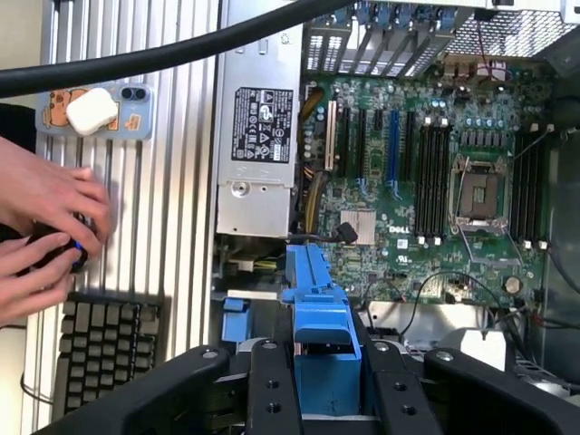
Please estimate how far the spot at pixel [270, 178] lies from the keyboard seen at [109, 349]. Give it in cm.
around 31.8 cm

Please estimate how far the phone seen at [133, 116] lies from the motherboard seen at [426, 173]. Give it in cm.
around 38.9 cm

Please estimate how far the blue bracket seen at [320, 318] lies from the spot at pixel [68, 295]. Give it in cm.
around 45.3 cm

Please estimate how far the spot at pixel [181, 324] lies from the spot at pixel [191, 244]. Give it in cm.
around 10.9 cm

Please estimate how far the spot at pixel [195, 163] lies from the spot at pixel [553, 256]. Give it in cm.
around 47.7 cm

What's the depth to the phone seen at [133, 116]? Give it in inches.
around 18.4 in

